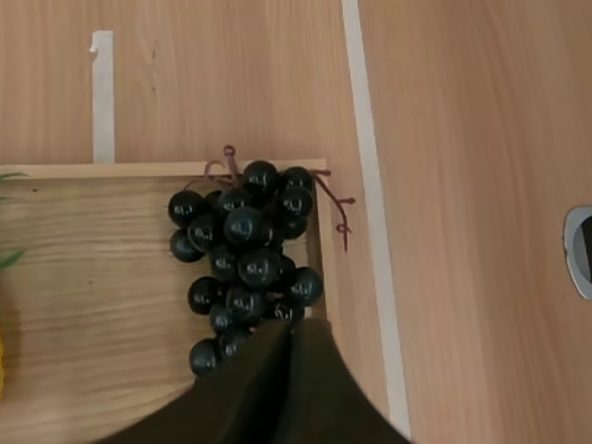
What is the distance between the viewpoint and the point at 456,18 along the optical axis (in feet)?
1.33

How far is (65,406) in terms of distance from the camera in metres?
0.32

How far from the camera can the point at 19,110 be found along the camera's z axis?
351 millimetres

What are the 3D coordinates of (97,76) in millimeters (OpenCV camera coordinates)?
(-122, -90, 361)

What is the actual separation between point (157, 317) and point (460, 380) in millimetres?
191

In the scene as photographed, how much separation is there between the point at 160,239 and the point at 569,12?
13.86 inches

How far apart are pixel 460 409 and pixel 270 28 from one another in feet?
0.92

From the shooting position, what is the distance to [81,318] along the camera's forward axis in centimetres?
32.9

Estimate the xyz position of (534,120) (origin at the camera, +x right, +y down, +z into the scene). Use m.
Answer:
(0.176, -0.075, 0.400)

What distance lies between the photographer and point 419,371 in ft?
1.18

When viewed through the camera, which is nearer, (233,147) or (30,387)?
(30,387)

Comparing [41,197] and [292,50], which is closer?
[41,197]

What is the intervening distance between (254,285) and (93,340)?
10.5cm

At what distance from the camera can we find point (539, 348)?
0.37 meters

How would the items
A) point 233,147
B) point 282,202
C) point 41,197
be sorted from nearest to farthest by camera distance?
point 282,202
point 41,197
point 233,147

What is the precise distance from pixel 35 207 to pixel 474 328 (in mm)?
276

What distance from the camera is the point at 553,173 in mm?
395

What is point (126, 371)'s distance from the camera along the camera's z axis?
0.33 meters

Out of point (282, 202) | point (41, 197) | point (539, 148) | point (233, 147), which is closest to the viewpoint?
point (282, 202)

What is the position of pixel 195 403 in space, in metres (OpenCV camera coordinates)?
(-0.013, 0.024, 0.080)

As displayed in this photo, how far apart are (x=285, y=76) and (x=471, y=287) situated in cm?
18.8

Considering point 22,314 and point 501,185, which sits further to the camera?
point 501,185

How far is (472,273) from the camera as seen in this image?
0.37m
